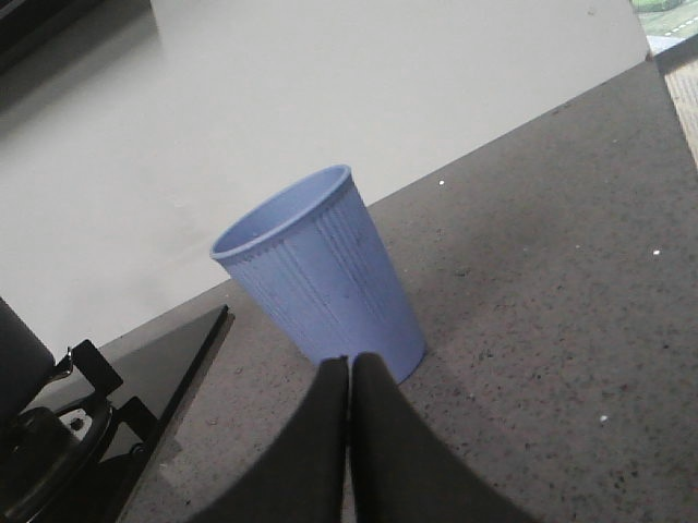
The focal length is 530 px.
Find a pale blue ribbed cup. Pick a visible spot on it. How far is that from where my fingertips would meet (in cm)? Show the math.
Where the fingertips would meet: at (356, 395), depth ~ 11.7 cm
Pale blue ribbed cup: at (307, 253), depth ~ 23.6 cm
Forward = object depth - fingertip depth = 23.6 - 11.7 = 11.9 cm
Right of the fingertips ~ -2.1 cm
Down from the fingertips ~ -3.0 cm
Total distance = sqrt(forward**2 + right**2 + down**2) = sqrt(11.9**2 + (-2.1)**2 + (-3.0)**2) = 12.5 cm
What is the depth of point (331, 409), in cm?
8.8
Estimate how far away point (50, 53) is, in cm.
55.0
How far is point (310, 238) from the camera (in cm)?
23.4
